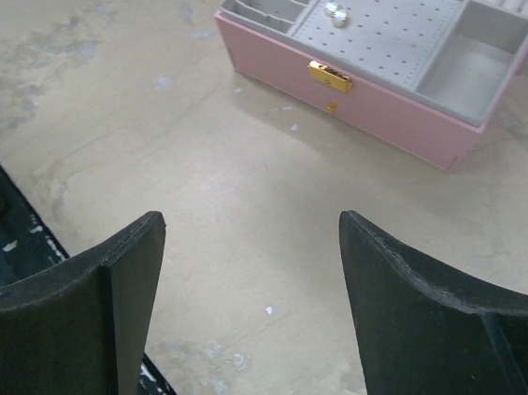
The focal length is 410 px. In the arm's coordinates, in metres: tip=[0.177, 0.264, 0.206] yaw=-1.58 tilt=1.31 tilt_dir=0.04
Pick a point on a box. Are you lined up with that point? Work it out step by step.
Box: at (406, 68)
Going straight down, the gripper lands at: (296, 292)
Error right in the picture ≈ 0.095 m
Error up in the picture ≈ 0.147 m
Picture right, in the arm's axes = (cos(yaw), sin(yaw)) = (cos(-1.58), sin(-1.58)) = (-0.009, -1.000)
Picture up, in the arm's axes = (-sin(yaw), cos(yaw)) = (1.000, -0.009)
Move = error right * picture right + error up * picture up = 0.095 * (-0.009, -1.000) + 0.147 * (1.000, -0.009) = (0.146, -0.096) m
Goal = tip + move = (0.177, 0.264) + (0.146, -0.096) = (0.323, 0.168) m
Length of the move = sqrt(0.146^2 + (-0.096)^2) = 0.175 m
Lined up (within 0.02 m)? 0.175 >= 0.02, so no
